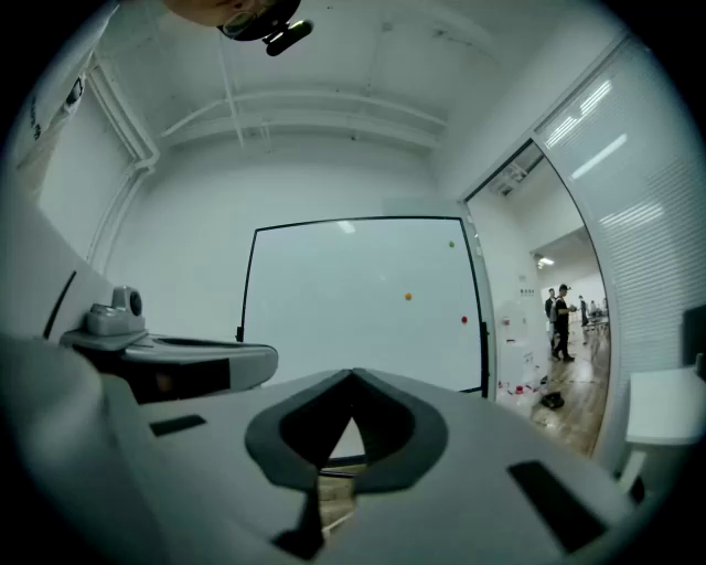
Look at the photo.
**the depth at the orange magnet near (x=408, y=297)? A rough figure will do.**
Maybe 73 centimeters.

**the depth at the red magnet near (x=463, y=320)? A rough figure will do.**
Maybe 68 centimeters.

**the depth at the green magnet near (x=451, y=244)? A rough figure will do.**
Maybe 78 centimeters.

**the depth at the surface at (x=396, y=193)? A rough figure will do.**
Maybe 171 centimeters.

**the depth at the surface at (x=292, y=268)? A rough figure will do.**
Maybe 81 centimeters.

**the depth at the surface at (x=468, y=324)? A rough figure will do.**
Maybe 68 centimeters.

